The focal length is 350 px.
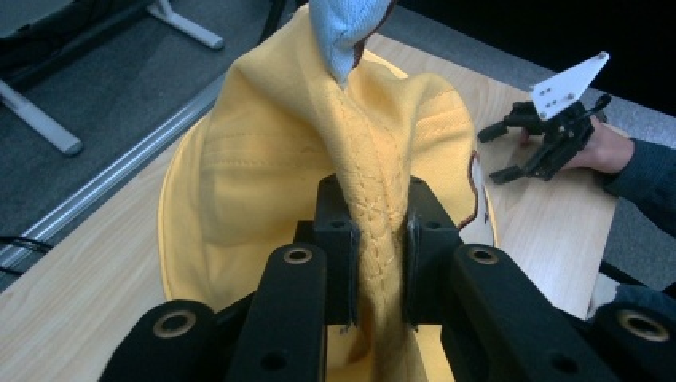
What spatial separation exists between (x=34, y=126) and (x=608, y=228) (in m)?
1.751

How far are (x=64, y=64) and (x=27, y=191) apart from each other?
2.221 feet

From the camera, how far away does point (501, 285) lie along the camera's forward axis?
0.064 metres

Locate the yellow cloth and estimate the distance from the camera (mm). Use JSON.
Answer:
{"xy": [380, 239], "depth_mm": 85}

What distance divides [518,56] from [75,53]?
1.952 m

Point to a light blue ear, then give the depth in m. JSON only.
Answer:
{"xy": [343, 32], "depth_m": 0.089}

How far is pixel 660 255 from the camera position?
1.093 metres

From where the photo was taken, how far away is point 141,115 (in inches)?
54.08

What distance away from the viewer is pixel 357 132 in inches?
3.50

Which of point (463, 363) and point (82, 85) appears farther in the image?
point (82, 85)

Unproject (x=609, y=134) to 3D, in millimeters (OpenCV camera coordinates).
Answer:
(358, -73, 447)

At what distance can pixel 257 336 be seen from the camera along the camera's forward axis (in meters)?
0.053

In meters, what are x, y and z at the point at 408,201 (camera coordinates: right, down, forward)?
(0.020, 0.003, 0.095)

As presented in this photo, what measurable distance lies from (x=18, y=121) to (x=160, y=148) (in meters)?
0.607

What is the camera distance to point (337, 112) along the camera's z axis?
90 millimetres

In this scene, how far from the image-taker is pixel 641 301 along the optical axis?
1.466 ft

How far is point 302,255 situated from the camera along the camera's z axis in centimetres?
7.6

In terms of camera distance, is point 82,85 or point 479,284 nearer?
point 479,284

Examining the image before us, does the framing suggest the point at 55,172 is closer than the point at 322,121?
No
